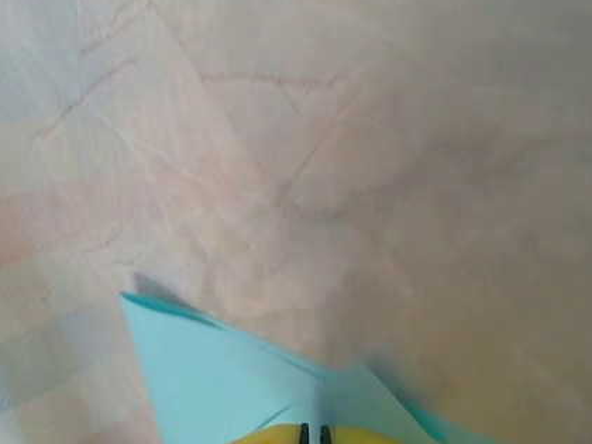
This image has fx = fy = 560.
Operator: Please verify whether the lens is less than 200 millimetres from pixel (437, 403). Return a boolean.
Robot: true
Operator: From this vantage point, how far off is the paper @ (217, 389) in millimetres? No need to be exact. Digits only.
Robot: 114
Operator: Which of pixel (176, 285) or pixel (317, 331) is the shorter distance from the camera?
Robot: pixel (317, 331)
